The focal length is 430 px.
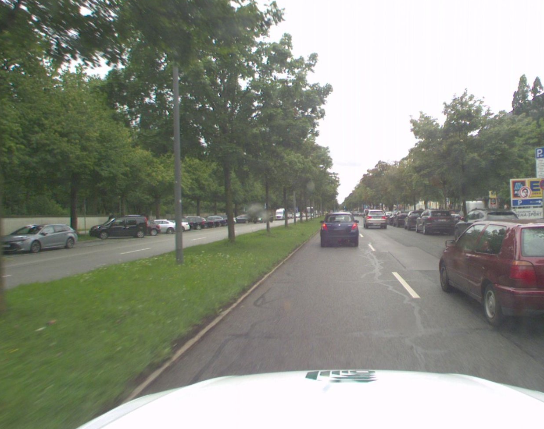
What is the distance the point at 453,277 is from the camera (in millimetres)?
7049

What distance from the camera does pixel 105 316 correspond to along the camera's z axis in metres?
5.54

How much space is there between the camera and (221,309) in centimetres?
642

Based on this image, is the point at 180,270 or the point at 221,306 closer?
the point at 221,306

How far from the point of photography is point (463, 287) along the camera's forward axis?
6.43m

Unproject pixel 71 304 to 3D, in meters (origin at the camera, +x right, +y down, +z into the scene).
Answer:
(-2.65, 1.20, 6.27)

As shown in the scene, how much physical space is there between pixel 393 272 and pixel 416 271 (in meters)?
0.60

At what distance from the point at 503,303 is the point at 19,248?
78.9 ft

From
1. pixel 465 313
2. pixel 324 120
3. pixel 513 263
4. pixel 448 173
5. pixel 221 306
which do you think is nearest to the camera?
pixel 513 263

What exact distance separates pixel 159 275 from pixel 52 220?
46.7m

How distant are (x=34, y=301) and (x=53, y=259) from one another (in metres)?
14.2

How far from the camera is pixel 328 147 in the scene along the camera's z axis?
44.2 m

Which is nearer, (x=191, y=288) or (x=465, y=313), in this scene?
(x=465, y=313)

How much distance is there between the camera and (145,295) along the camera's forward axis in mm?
7115

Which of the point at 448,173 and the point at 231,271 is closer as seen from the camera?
the point at 231,271

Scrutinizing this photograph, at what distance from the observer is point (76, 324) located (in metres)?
5.07

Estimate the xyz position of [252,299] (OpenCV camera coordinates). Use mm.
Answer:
(-292, 1472, 7637)

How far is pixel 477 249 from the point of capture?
21.3ft

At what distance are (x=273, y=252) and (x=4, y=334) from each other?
9573mm

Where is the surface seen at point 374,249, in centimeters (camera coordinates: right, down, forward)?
(405, 138, 1620)

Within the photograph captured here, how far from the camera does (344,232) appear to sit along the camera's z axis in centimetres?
1734

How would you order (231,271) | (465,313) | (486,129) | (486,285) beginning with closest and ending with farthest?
(486,285) → (465,313) → (231,271) → (486,129)

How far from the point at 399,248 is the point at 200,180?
43.1 meters
